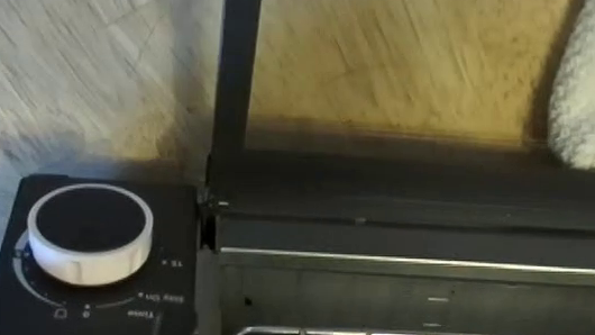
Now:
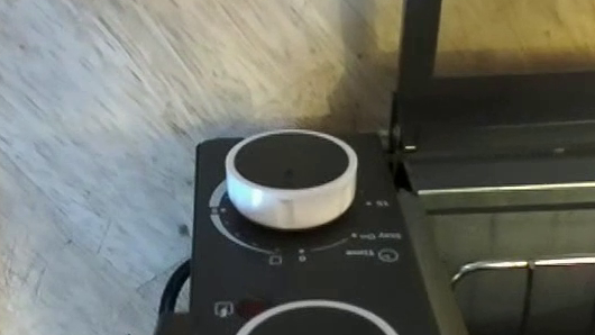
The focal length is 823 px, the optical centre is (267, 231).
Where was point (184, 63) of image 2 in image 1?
[20, 97]
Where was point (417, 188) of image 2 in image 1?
[219, 244]
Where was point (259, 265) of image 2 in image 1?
[45, 317]
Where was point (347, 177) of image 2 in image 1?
[140, 241]
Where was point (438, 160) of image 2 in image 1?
[248, 216]
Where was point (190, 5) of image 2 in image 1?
[27, 45]
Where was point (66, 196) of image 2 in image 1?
out of view
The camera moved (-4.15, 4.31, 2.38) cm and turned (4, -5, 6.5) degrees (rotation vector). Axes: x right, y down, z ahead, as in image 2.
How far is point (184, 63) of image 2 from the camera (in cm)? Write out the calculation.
Same point in image 1: (20, 97)
Lens distortion: small
With the camera's turn undone = (20, 97) rotated by (-4, 5, -6.5) degrees = (88, 182)
Disparity in y = 182 - 63 = 119 px
Pixels from centre = 182 - 231 = -49 px
Depth = (focal length * move down - pixels from centre * move ahead) / disparity = (823 * 4.31 - (-49) * 2.38) / 119 = (3547.13 - (-116.62)) / 119 = 3663.75 / 119 = 30.8 cm
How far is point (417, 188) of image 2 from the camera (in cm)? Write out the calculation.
Same point in image 1: (219, 244)
Lens distortion: small
With the camera's turn undone = (219, 244) rotated by (-4, 5, -6.5) degrees = (296, 303)
Disparity in x = 296 - 417 = -121 px
Pixels from centre = 296 - 267 = 29 px
Depth = (focal length * move right - pixels from centre * move ahead) / disparity = (823 * (-4.15) - 29 * 2.38) / (-121) = (-3415.45 - 69.02) / (-121) = -3484.47 / (-121) = 28.8 cm
